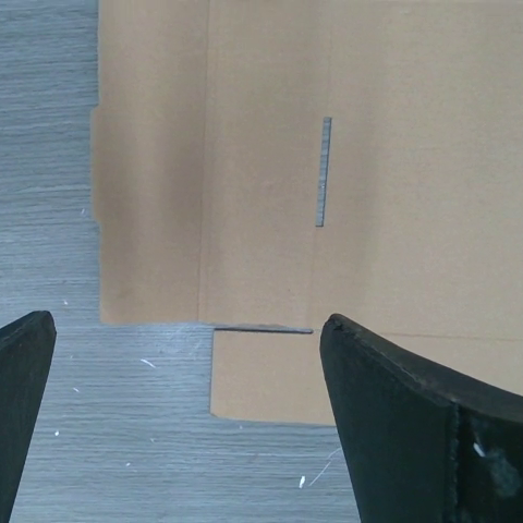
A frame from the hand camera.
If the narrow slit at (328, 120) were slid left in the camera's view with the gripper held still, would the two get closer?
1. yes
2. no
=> 1. yes
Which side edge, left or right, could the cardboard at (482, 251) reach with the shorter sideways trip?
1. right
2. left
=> 1. right
